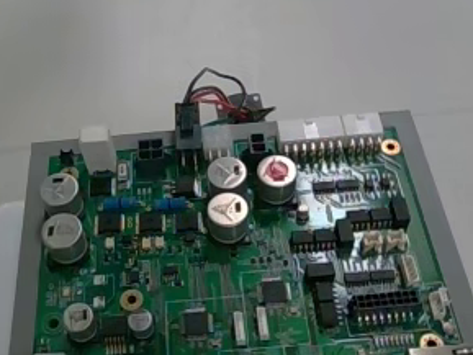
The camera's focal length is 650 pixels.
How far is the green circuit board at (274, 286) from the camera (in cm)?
27.4
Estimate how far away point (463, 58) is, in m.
0.541
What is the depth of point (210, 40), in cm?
57.6
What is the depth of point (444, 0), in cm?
58.7
